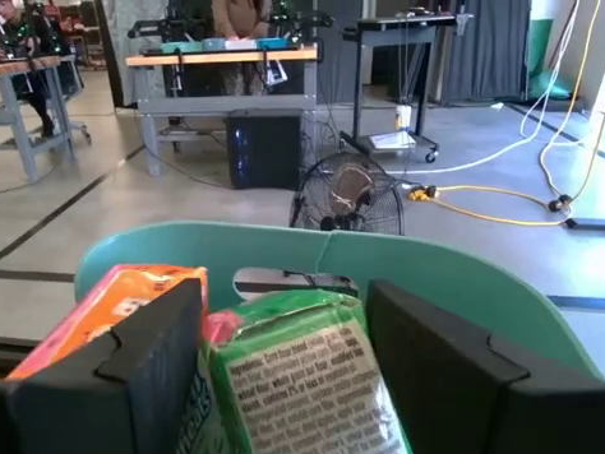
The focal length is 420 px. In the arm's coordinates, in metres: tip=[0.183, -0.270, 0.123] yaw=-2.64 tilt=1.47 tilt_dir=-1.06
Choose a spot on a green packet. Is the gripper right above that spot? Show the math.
Green packet: at (309, 370)
Going straight down, the gripper lands at: (289, 298)
Gap right in the image: about 0.003 m
Gap up in the image: about -0.018 m
Image right, in the arm's axes = (cos(yaw), sin(yaw)) = (cos(-2.64), sin(-2.64)) = (-0.877, -0.481)
Image up, in the arm's axes = (-sin(yaw), cos(yaw)) = (0.481, -0.877)
Move = gap right * image right + gap up * image up = 0.003 * (-0.877, -0.481) + (-0.018) * (0.481, -0.877) = (-0.011, 0.014) m
Goal = tip + move = (0.183, -0.270) + (-0.011, 0.014) = (0.172, -0.256) m
Length of the move = sqrt((-0.011)^2 + 0.014^2) = 0.018 m
Lined up (within 0.02 m)? 0.018 < 0.02, so yes
